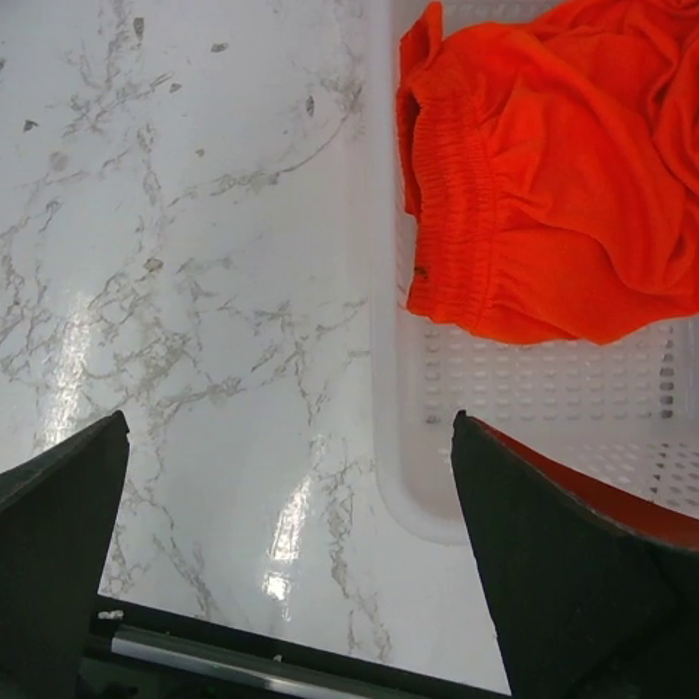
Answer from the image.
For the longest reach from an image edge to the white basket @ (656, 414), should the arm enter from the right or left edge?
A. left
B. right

A

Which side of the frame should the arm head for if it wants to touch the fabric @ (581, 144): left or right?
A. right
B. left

A

